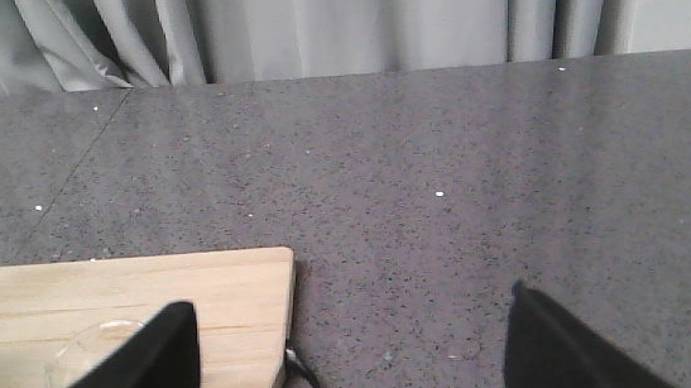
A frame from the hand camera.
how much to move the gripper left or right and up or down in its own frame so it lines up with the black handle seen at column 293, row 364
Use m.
left: 0.034 m, down: 0.158 m
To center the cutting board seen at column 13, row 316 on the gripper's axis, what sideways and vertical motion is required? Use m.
left: 0.215 m, down: 0.155 m
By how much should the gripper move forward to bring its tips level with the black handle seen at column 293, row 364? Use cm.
around 19.6 cm
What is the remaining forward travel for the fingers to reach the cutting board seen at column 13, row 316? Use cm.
around 24.3 cm
